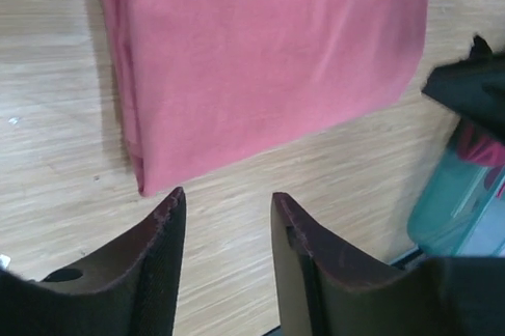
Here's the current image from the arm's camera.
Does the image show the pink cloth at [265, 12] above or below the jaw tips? The pink cloth at [265, 12] appears above the jaw tips in the image.
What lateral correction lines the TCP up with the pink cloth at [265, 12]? That's 19 mm to the right.
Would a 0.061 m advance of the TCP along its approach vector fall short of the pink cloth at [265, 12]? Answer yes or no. yes
